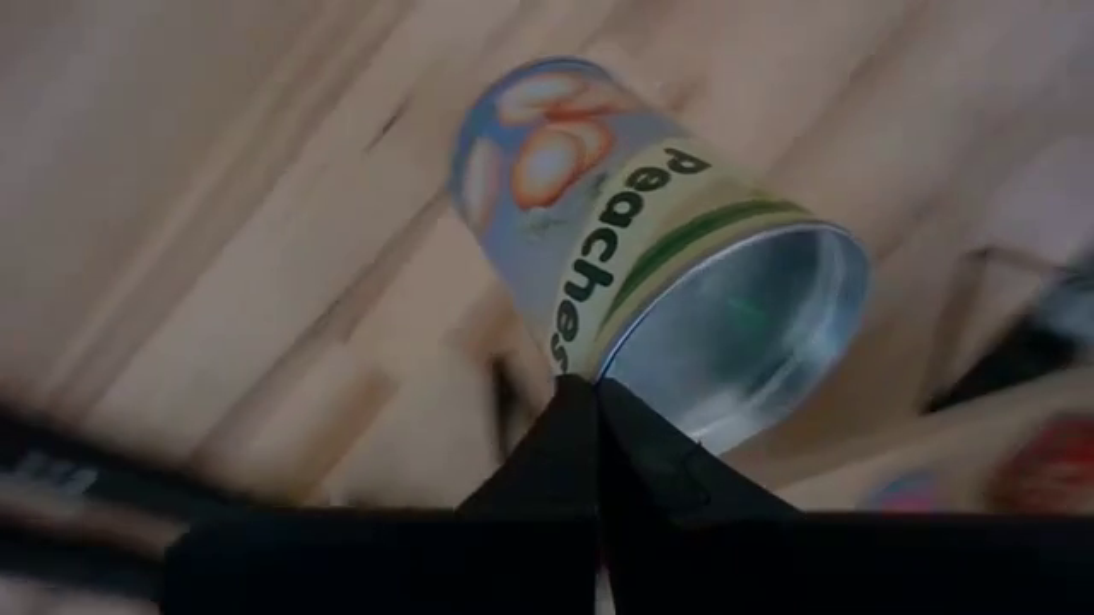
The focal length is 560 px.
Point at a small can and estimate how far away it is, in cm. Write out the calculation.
Pixel: (749, 301)
Edge pixels: (560, 373), (710, 149)
Size in the image = √((710 − 560)² + (373 − 149)²) = 270 px
Physical size ≈ 6.0 cm
Distance = focal length × physical size / size in the image = 560 × 6.0 / 270 = 12.4 cm
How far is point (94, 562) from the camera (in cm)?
27.9
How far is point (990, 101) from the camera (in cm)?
37.5
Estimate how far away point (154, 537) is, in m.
0.302
